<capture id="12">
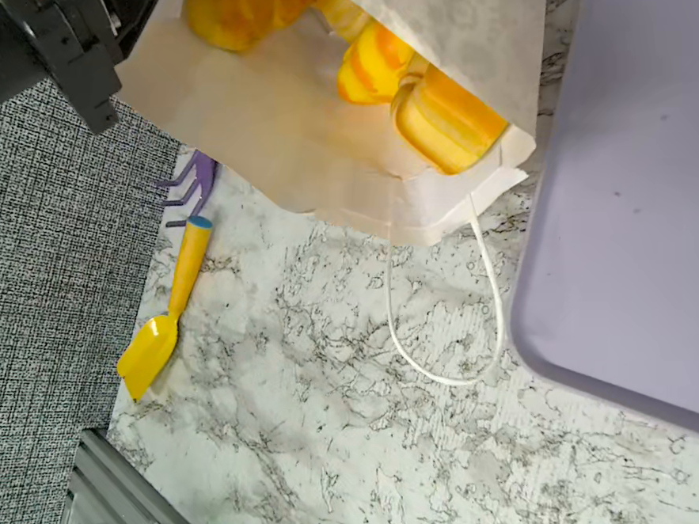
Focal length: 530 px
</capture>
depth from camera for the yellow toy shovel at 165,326 0.590 meters
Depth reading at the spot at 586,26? 0.325 meters
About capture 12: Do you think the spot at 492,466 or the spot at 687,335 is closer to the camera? The spot at 687,335
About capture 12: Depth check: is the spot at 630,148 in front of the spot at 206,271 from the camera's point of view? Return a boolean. True
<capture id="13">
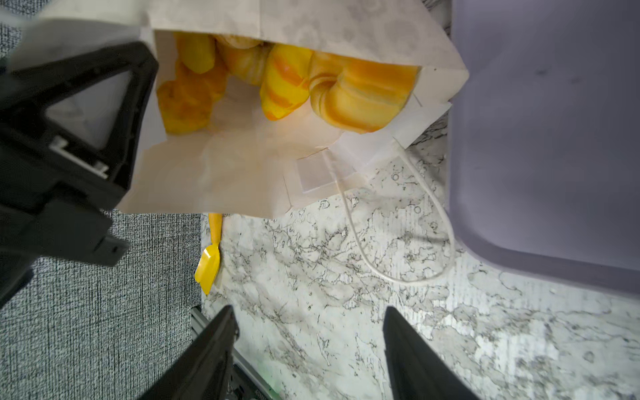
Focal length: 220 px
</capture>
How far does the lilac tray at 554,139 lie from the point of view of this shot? 0.125 meters
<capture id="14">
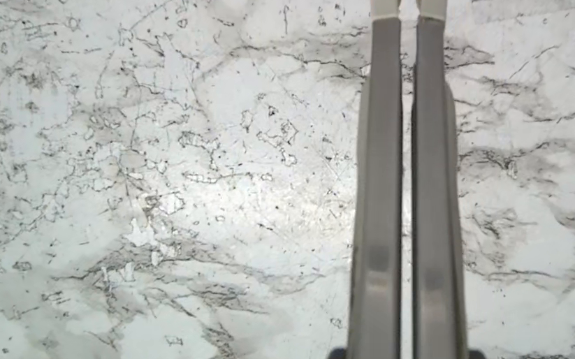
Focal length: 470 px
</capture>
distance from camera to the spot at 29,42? 0.281 meters
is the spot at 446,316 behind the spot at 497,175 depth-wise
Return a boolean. False
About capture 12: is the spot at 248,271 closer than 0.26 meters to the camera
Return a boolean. False
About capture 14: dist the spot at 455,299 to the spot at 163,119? 0.227 meters
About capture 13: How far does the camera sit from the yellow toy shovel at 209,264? 0.430 meters
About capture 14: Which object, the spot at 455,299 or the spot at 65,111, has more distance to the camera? The spot at 65,111
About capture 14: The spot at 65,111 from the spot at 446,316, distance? 0.263 meters
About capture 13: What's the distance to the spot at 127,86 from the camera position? 0.118 meters
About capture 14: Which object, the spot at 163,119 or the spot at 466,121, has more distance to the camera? The spot at 163,119
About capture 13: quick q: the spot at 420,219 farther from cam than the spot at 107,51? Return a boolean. True
